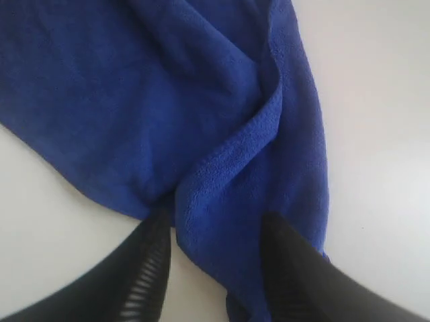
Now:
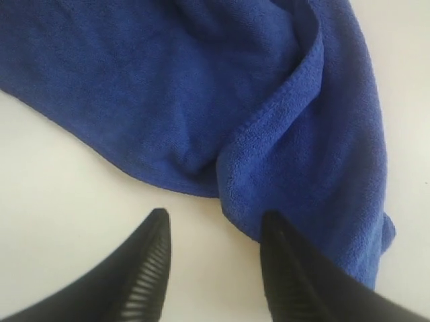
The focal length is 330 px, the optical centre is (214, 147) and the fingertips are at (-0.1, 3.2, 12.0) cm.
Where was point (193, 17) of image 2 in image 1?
[170, 54]
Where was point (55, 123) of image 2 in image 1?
[18, 137]
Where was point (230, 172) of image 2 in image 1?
[188, 202]
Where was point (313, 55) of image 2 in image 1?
[273, 102]
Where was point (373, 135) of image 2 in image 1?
[319, 180]
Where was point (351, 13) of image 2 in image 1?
[308, 70]
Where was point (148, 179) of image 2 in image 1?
[107, 203]
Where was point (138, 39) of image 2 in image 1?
[114, 66]
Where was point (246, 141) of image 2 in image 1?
[206, 174]
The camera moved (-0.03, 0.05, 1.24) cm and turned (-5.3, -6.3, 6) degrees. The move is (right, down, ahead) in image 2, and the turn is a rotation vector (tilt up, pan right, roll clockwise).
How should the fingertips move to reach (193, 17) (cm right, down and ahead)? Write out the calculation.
Match in image 1: (170, 54)
Lens distortion: small
Corrected for the turn = (170, 54) rotated by (5.3, 6.3, -6) degrees = (194, 25)
Shift in y = 25 - 17 = 8 px, too small to triangulate
Depth by eye ≈ 24.4 cm
Right of the camera = (x - centre x) · depth / focal length = (193 - 214) · 24.4 / 330 = -1.6 cm
Down from the camera = (y - centre y) · depth / focal length = (17 - 147) · 24.4 / 330 = -9.6 cm
From the fingertips = (right, down, depth) - fingertips = (-1.6, -9.6, 24.4) - (-0.1, 3.2, 12.0) = (-1.5, -12.8, 12.4) cm
Between the fingers? no
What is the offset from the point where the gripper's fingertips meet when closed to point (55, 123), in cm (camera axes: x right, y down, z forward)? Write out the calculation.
Match in image 1: (18, 137)
Lens distortion: small
Corrected for the turn = (18, 137) rotated by (5.3, 6.3, -6) degrees = (62, 125)
Shift in x = 62 - 55 = 7 px, too small to triangulate
Depth by eye ≈ 25.2 cm
Right of the camera = (x - centre x) · depth / focal length = (55 - 214) · 25.2 / 330 = -12.1 cm
Down from the camera = (y - centre y) · depth / focal length = (123 - 147) · 25.2 / 330 = -1.8 cm
From the fingertips = (right, down, depth) - fingertips = (-12.1, -1.8, 25.2) - (-0.1, 3.2, 12.0) = (-12.0, -5.0, 13.2) cm
Between the fingers? no
